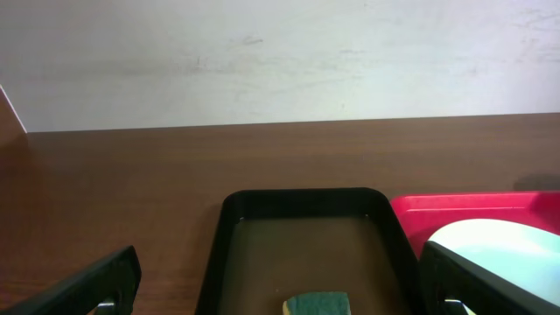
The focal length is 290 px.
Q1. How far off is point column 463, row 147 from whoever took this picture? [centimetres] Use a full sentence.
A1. In camera coordinates, point column 463, row 147 has a depth of 48.8 centimetres.

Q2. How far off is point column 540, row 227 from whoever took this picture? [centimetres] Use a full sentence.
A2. In camera coordinates, point column 540, row 227 has a depth of 32.7 centimetres.

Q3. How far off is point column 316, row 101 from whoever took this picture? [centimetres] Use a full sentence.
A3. In camera coordinates, point column 316, row 101 has a depth of 59.3 centimetres.

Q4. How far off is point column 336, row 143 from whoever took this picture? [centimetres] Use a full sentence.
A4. In camera coordinates, point column 336, row 143 has a depth of 52.3 centimetres.

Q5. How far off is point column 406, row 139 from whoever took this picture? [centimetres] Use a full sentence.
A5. In camera coordinates, point column 406, row 139 has a depth of 52.3 centimetres.

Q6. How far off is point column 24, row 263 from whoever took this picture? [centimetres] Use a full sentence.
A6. In camera coordinates, point column 24, row 263 has a depth of 31.5 centimetres.

